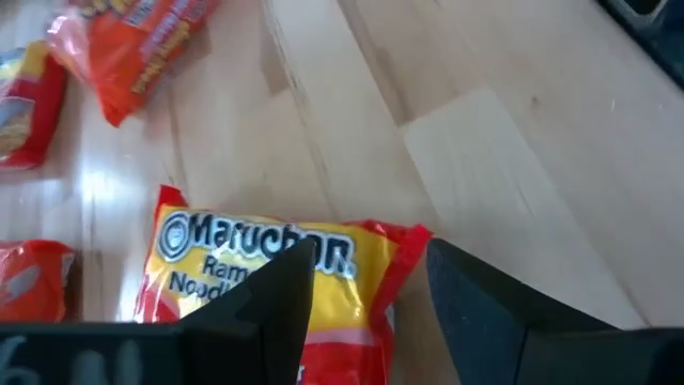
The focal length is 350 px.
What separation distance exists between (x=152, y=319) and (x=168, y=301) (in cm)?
1.1

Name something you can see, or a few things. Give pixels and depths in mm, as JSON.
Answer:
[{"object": "orange-and-yellow packet", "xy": [358, 305], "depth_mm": 116}]

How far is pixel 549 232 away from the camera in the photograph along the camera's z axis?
0.12 meters

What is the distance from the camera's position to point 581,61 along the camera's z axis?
13.7cm

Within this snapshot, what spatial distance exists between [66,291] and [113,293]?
4.7cm

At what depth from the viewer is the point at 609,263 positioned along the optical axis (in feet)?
0.38

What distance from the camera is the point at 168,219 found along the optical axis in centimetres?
16.0

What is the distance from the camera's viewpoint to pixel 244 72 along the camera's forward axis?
0.21 metres

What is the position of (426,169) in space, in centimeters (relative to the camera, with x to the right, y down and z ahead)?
(3.6, -1.1, 15.0)

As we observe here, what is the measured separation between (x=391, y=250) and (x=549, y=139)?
76mm

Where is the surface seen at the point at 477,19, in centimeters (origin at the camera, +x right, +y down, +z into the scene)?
(6.2, -8.2, 16.1)

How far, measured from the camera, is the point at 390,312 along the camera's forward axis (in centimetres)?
12.4

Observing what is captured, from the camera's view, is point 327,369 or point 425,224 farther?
point 425,224

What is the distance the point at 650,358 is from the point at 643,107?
0.12 meters

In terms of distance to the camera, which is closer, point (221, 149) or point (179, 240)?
point (179, 240)

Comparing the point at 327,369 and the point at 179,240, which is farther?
the point at 179,240

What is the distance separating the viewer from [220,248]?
0.471 ft

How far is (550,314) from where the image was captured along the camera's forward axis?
62mm
